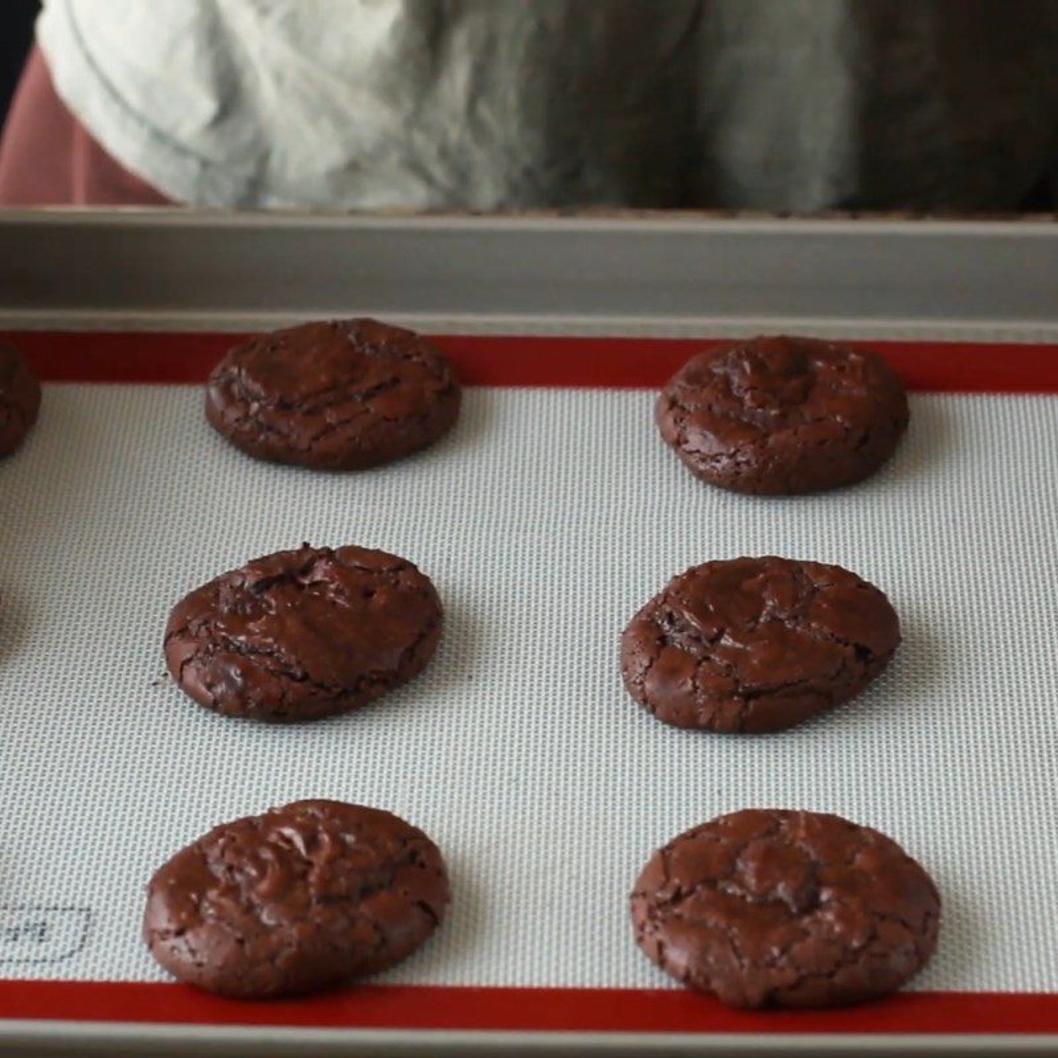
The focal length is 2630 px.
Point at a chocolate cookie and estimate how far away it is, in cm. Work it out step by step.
Pixel: (296, 901)
Edge pixels: (143, 930), (445, 872)
Size in pixels = sqrt((445 - 143)^2 + (930 - 872)^2) = 308 px
Physical size: about 7.3 cm
Depth = focal length * physical size / size in pixels = 2630 * 7.3 / 308 = 62.3 cm
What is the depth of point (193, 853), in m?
0.639
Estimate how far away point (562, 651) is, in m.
0.705
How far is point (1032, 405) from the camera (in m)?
0.774
